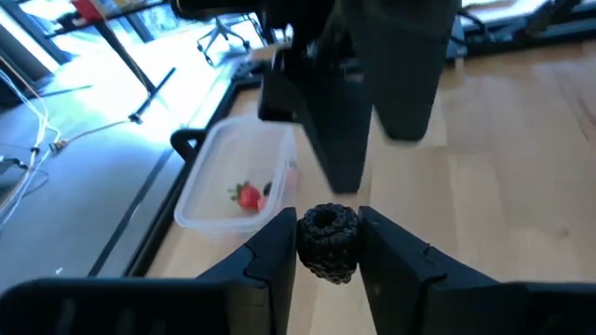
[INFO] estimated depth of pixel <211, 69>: 269 centimeters
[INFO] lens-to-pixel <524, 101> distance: 39 centimeters
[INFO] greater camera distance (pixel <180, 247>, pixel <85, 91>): Pixel <85, 91>
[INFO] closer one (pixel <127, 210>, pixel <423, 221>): Pixel <423, 221>
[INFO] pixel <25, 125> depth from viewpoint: 308 centimeters
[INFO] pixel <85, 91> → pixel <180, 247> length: 370 centimeters
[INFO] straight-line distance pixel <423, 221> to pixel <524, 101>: 23 centimeters
